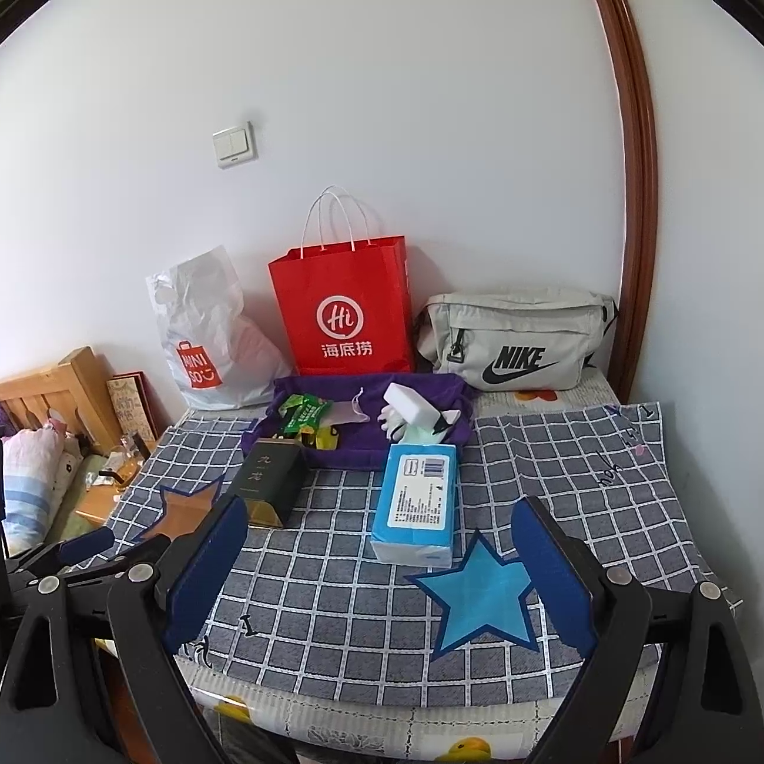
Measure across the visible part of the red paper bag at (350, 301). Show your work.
True size ≈ 23.6 cm
Edge pixels: (280, 308), (409, 296)
Apparent size = sqrt((409 - 280)^2 + (308 - 296)^2) = 130 px
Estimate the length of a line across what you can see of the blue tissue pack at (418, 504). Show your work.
True size ≈ 9.0 cm
Edge pixels: (378, 501), (454, 507)
Apparent size = sqrt((454 - 378)^2 + (507 - 501)^2) = 76 px
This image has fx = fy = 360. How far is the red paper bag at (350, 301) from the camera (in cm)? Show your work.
Distance from the camera = focal length * true size / apparent size = 360 * 23.6 / 130 = 65.4 cm
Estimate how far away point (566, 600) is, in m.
0.073
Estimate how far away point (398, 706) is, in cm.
26.1
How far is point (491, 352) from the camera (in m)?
0.616
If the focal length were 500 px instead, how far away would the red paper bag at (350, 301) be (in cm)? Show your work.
Distance from the camera = focal length * true size / apparent size = 500 * 23.6 / 130 = 90.8 cm
